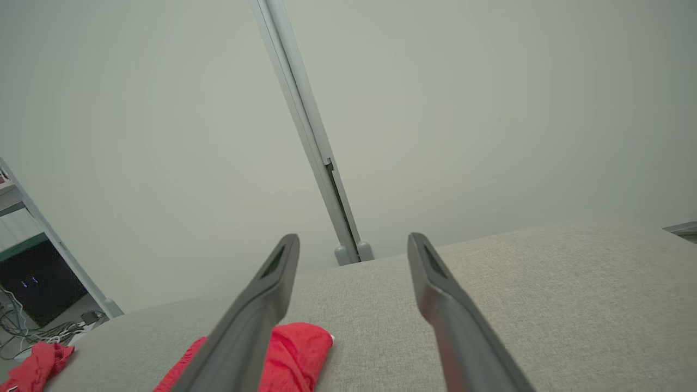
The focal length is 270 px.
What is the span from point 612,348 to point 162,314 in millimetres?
662

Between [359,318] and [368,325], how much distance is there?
1.8cm

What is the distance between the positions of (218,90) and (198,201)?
0.330 meters

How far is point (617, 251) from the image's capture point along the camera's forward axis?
304 mm

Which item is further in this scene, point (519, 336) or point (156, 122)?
point (156, 122)

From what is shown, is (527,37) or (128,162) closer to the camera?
(527,37)

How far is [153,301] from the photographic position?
967mm

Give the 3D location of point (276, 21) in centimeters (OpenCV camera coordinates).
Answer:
(-16.3, -40.7, 61.8)

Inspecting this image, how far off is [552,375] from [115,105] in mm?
1033

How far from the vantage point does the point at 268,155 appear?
0.729 m

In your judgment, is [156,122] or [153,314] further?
[156,122]

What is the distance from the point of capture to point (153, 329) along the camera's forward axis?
0.463m

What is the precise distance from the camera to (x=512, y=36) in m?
0.564

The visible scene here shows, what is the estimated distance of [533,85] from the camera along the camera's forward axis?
59.1cm

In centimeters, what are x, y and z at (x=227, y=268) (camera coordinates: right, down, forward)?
(-38.9, 24.0, 87.7)

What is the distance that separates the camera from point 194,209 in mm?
812

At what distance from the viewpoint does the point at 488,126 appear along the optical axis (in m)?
0.633
